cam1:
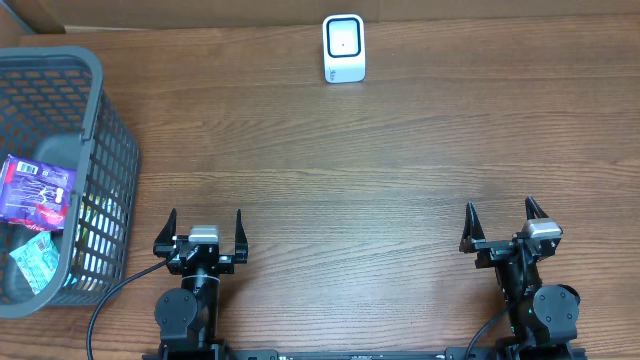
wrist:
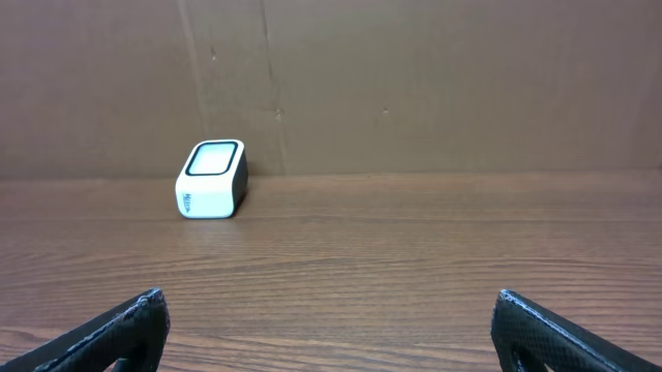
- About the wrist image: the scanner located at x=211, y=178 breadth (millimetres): 109
